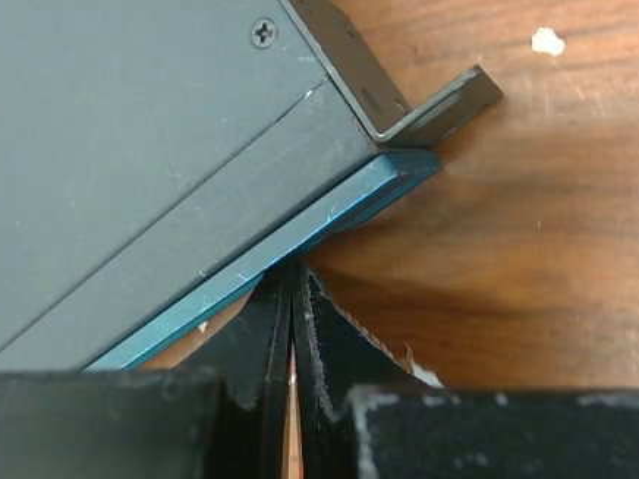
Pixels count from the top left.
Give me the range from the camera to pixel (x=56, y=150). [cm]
around 16.3 centimetres
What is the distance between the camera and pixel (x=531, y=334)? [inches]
around 5.2 inches
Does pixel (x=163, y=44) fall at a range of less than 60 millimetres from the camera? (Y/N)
N
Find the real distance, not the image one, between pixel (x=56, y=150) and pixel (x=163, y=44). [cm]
around 4.7 centimetres
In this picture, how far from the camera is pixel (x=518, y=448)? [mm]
around 32 millimetres
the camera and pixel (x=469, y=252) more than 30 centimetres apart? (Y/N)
N
